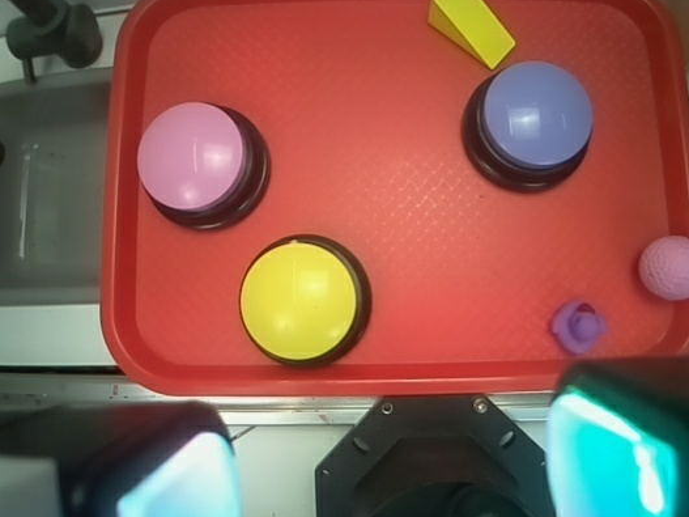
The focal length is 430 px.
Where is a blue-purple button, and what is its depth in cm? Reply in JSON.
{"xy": [528, 118], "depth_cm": 26.7}
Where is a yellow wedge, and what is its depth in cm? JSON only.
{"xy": [471, 17], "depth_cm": 29.8}
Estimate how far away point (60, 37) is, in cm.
28.1
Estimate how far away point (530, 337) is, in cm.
29.2
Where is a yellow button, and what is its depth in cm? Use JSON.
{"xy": [301, 299], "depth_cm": 25.6}
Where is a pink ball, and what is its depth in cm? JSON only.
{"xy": [673, 268], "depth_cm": 26.1}
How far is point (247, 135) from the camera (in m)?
0.282
